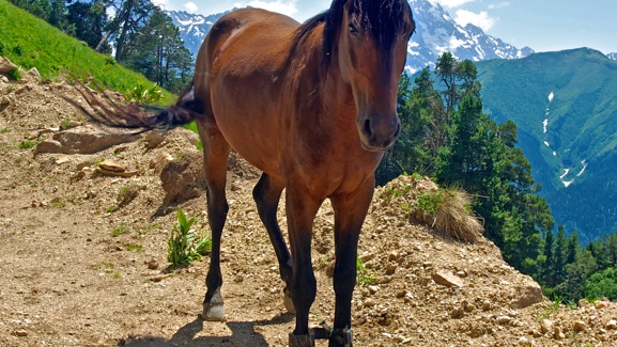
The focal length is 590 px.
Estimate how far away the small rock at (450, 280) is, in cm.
586.5
